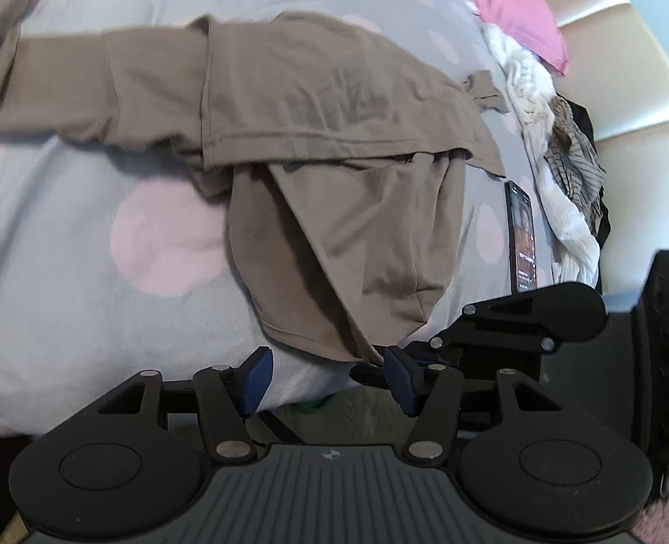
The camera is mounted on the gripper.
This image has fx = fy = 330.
Locate the phone and estimate the distance from the camera (m).

521,237, 0.39 meters

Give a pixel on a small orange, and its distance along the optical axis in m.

not found

Do you have the bed sheet in sight? (Y/N)

Y

Point to a tan long-sleeved shirt, then give the depth in m.

337,127, 0.20 meters

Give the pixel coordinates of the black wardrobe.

not in frame

